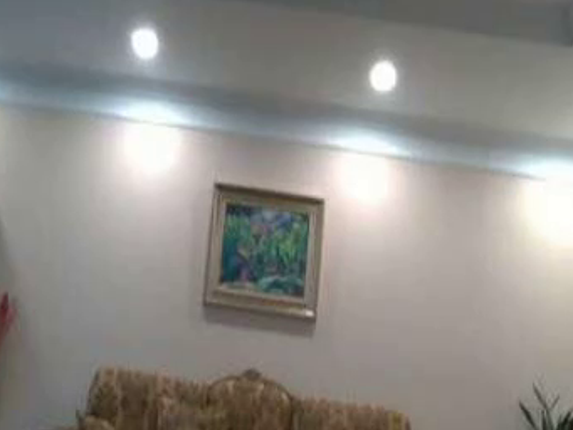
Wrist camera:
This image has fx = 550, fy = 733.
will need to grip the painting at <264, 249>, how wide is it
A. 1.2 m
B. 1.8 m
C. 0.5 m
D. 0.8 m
D. 0.8 m
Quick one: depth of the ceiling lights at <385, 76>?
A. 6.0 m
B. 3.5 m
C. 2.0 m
B. 3.5 m
